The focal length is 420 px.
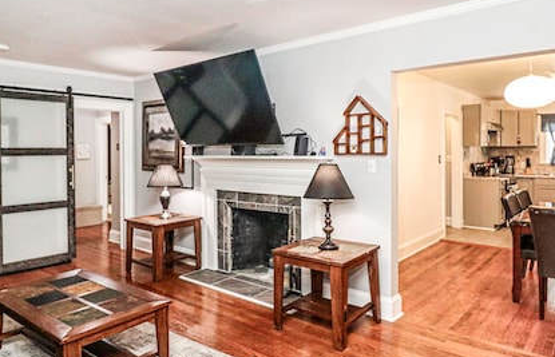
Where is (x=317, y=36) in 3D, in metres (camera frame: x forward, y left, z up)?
(3.69, -0.35, 1.24)

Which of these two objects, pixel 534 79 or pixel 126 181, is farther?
pixel 126 181

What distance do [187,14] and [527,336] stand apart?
339 centimetres

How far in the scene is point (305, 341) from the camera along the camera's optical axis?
303 cm

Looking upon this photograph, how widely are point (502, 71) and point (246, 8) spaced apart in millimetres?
3879

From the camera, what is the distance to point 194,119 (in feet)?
14.1

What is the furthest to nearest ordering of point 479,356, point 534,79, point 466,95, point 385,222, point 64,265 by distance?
1. point 466,95
2. point 64,265
3. point 534,79
4. point 385,222
5. point 479,356

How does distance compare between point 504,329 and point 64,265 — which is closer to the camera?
point 504,329

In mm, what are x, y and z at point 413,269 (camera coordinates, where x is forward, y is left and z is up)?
(4850, -1549, -1030)

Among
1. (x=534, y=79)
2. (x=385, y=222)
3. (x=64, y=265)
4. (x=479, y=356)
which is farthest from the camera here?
(x=64, y=265)

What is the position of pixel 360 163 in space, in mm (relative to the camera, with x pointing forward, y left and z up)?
(3535, -690, 125)

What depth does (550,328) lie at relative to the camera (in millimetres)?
3233

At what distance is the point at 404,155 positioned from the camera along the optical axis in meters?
5.33

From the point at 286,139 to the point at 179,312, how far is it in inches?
71.0

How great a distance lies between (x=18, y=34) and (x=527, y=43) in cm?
389

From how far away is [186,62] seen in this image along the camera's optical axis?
4.62m

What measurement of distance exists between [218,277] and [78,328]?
89.4 inches

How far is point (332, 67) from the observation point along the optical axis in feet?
12.0

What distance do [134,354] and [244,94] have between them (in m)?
2.14

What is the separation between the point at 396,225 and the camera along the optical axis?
11.3 ft

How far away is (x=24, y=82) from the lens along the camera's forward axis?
4735 millimetres

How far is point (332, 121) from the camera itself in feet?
12.1

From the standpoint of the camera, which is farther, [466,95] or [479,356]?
[466,95]
